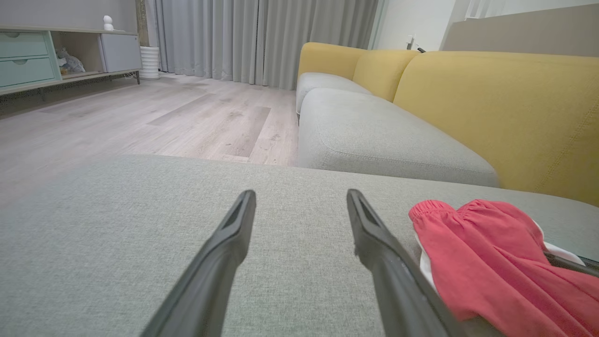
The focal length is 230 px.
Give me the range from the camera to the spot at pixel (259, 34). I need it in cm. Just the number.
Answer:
311.3
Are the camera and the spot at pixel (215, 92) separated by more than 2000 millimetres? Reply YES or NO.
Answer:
YES
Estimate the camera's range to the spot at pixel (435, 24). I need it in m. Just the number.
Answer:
1.633
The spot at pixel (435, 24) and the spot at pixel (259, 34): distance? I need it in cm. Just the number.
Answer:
230.8
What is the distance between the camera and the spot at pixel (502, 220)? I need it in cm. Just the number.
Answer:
20.7
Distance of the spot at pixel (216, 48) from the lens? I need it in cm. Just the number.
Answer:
317.6
